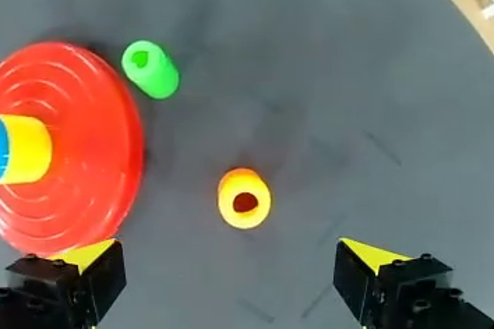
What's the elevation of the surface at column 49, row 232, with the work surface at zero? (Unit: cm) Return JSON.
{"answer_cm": 2.4}
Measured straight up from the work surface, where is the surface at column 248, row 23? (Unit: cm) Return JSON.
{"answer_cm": 0.0}
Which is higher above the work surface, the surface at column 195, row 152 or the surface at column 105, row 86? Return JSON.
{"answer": "surface at column 105, row 86"}
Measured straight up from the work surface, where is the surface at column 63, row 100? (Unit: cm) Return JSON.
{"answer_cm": 2.3}
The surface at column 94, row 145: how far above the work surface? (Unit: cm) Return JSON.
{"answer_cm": 2.1}
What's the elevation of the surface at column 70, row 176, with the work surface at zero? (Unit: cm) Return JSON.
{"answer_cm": 2.2}
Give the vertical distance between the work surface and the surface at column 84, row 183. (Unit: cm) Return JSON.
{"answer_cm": 2.1}
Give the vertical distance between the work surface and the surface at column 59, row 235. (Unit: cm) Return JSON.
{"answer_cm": 2.3}
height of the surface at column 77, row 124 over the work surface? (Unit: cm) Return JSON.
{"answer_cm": 2.2}
